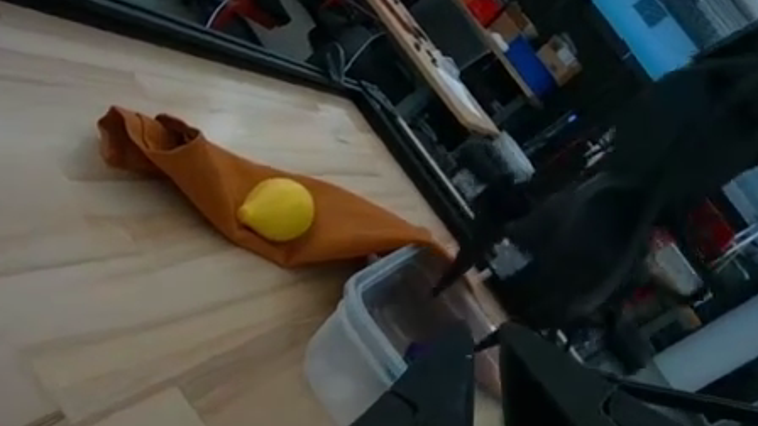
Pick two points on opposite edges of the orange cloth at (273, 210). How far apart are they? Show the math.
Actual size: about 18.4 cm
Opposite edges: (102, 138), (373, 253)
Apparent size = sqrt((373 - 102)^2 + (253 - 138)^2) = 294 px
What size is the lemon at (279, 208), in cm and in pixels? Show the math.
Actual size: about 4.6 cm
Opposite edges: (252, 191), (308, 228)
Apparent size = sqrt((308 - 252)^2 + (228 - 191)^2) = 67 px
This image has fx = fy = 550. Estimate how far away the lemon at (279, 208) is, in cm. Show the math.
Depth = focal length * actual size / apparent size = 550 * 4.6 / 67 = 37.8 cm
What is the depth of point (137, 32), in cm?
41.6
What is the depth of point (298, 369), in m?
0.334
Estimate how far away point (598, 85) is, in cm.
445.1
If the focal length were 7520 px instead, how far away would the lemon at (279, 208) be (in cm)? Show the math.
Depth = focal length * actual size / apparent size = 7520 * 4.6 / 67 = 516.3 cm
